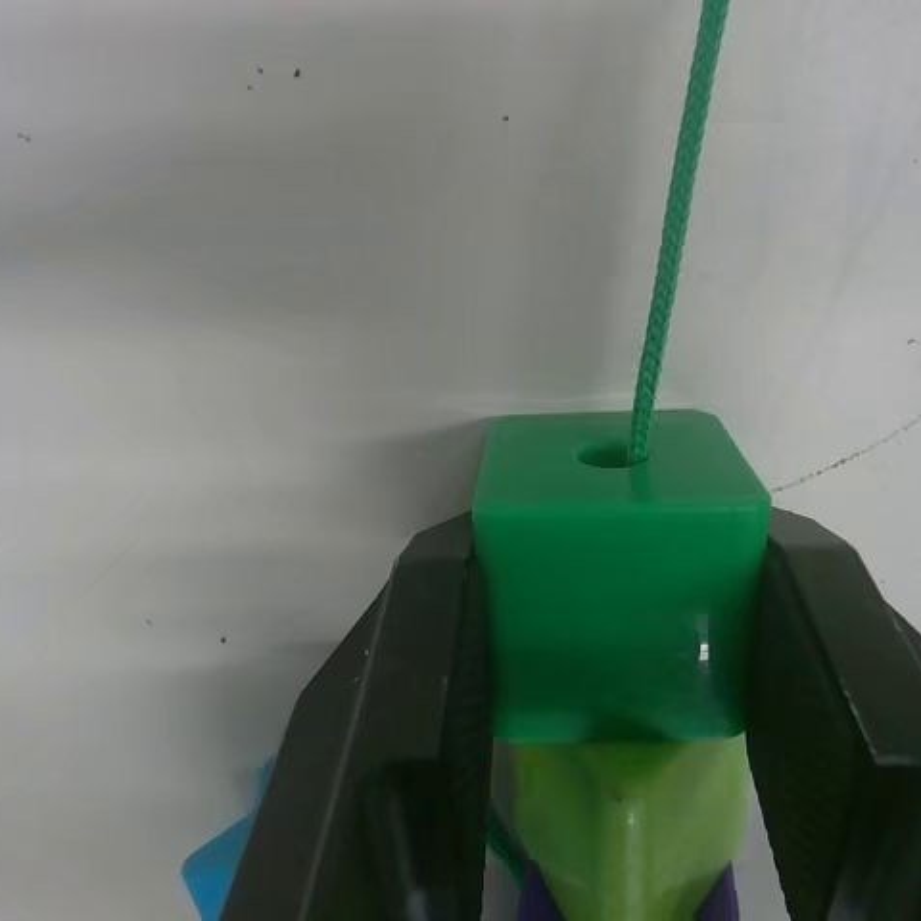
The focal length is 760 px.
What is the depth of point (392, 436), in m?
0.10
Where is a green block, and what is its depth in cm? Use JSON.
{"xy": [622, 566], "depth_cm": 7.4}
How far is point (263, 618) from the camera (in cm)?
11.4
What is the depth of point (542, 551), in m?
0.07
